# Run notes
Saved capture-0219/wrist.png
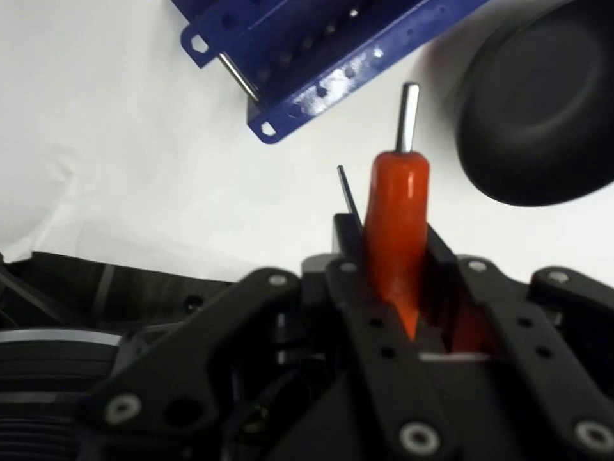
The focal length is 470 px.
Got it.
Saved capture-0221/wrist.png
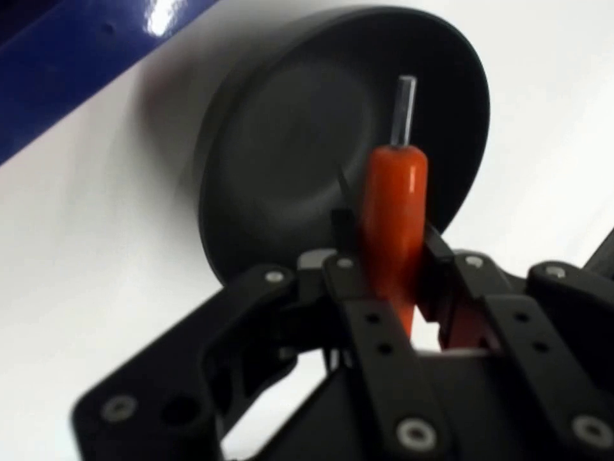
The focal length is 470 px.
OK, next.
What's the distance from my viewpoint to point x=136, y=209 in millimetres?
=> 266 mm.
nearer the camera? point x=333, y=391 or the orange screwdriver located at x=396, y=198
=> Point x=333, y=391.
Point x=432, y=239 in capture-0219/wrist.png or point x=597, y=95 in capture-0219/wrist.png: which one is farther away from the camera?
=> Point x=597, y=95 in capture-0219/wrist.png.
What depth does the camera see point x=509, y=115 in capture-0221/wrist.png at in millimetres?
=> 393 mm.
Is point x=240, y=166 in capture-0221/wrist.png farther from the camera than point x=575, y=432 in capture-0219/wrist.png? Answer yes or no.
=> Yes.
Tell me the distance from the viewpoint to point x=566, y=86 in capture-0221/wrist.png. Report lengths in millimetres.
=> 412 mm.
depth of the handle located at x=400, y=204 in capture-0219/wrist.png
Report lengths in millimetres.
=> 136 mm.
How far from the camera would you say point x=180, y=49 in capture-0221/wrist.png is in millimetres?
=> 237 mm.
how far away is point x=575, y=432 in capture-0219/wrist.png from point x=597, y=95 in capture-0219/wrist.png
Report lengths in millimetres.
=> 422 mm.
